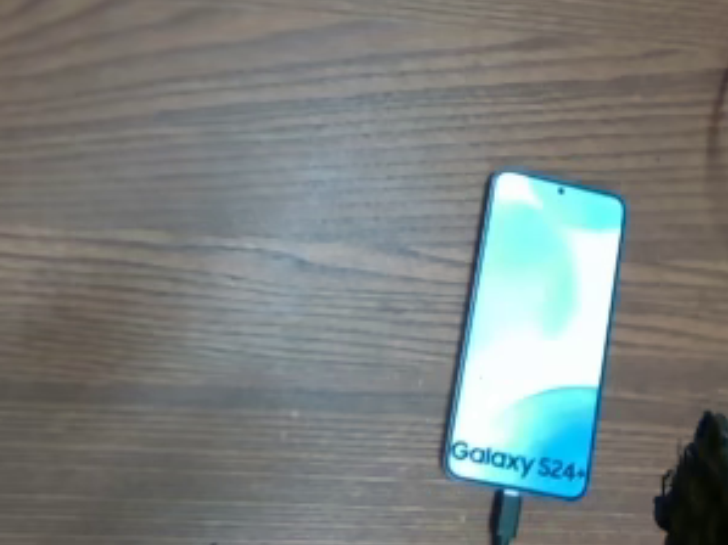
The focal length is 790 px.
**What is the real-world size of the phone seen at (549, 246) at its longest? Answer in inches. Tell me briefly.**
At its longest, the phone seen at (549, 246) measures roughly 6.2 in.

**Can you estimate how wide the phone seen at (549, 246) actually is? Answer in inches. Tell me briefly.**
The breadth of the phone seen at (549, 246) is about 2.9 in.

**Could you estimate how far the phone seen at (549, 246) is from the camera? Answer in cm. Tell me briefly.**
The phone seen at (549, 246) is at a depth of 40.9 cm.

